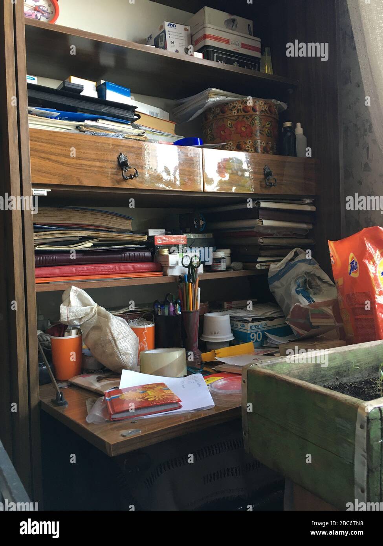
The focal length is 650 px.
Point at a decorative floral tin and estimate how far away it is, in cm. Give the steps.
Pixel: (243, 125)
Edges: (202, 123), (277, 127)
Span in the image = √((277 − 202)² + (127 − 123)²) = 75 px
Real span ≈ 22.1 cm
Depth = focal length × real span ÷ span in the image = 650 × 22.1 ÷ 75 = 191.5 cm
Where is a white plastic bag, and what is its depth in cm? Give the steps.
Pixel: (100, 331)
Edges: (64, 291), (136, 369)
Span in the image = √((136 − 64)² + (369 − 291)²) = 106 px
Real span ≈ 25.2 cm
Depth = focal length × real span ÷ span in the image = 650 × 25.2 ÷ 106 = 154.5 cm
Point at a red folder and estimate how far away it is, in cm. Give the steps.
Pixel: (97, 277)
Edges: (36, 280), (163, 273)
Span in the image = √((163 − 36)² + (280 − 273)²) = 127 px
Real span ≈ 32.1 cm
Depth = focal length × real span ÷ span in the image = 650 × 32.1 ÷ 127 = 164.3 cm
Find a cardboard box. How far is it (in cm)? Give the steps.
Pixel: (226, 41)
Edges: (191, 35), (261, 48)
Span in the image = √((261 − 191)² + (48 − 35)²) = 71 px
Real span ≈ 20.6 cm
Depth = focal length × real span ÷ span in the image = 650 × 20.6 ÷ 71 = 188.6 cm
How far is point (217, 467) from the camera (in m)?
1.553
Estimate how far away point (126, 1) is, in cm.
194.5
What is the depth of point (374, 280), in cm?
153.1
